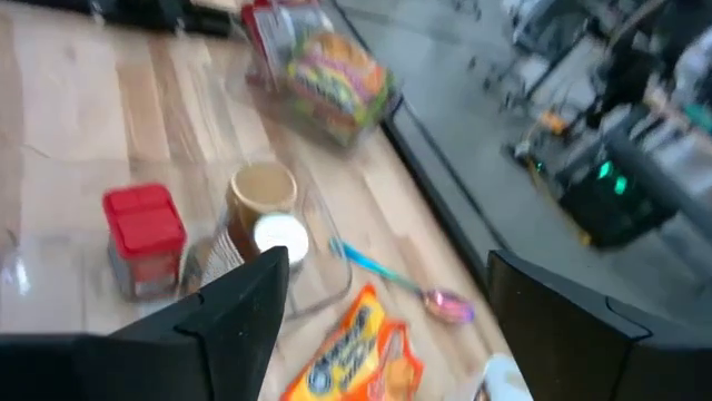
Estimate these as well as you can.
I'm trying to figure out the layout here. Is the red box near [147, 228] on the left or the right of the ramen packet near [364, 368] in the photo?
left
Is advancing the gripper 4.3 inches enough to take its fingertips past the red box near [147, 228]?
no
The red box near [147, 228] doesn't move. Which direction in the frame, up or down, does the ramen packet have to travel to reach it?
up
